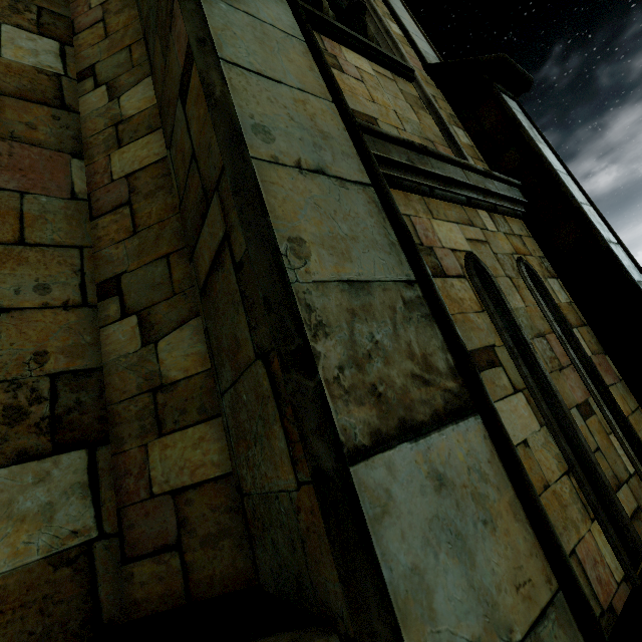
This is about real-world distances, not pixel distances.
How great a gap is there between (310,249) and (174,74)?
5.32ft

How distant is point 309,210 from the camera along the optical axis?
1.22 metres

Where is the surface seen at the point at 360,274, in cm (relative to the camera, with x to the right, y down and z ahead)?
(15, -17, 120)

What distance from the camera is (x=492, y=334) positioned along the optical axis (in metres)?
2.53

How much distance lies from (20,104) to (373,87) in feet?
10.6

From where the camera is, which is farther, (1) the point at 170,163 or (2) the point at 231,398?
(1) the point at 170,163

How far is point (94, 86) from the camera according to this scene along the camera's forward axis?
101 inches

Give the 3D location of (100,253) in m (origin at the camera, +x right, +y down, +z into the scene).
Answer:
(-1.42, -0.44, 2.07)

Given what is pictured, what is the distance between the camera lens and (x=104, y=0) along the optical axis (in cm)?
285

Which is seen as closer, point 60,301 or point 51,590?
point 51,590

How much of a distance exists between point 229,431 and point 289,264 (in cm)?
91

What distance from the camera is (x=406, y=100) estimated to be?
3.98 m

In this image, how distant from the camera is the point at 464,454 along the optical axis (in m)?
1.06

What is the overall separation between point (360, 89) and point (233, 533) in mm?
4002

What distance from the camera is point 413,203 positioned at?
2852 millimetres

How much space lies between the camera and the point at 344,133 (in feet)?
5.34

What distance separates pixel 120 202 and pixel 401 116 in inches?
122

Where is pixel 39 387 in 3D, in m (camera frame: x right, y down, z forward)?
(-1.45, 0.34, 1.65)

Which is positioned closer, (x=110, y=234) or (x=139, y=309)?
(x=139, y=309)

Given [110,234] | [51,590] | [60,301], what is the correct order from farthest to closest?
[110,234] → [60,301] → [51,590]

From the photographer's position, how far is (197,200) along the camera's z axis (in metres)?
1.67

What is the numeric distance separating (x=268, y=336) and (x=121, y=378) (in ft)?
3.90

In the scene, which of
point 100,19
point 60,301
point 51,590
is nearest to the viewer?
point 51,590
